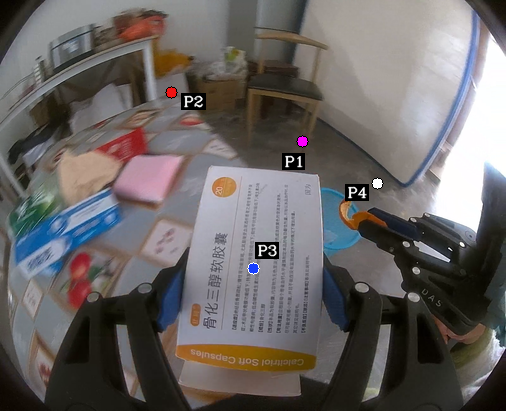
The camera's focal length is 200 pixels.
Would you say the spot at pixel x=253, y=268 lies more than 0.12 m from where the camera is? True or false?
False

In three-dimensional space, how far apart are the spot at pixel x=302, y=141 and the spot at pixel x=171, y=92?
1.20 m

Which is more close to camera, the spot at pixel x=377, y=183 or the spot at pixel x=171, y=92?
The spot at pixel x=377, y=183

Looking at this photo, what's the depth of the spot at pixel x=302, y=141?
1.28 m

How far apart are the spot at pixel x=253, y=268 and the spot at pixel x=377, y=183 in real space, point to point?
1.28 m

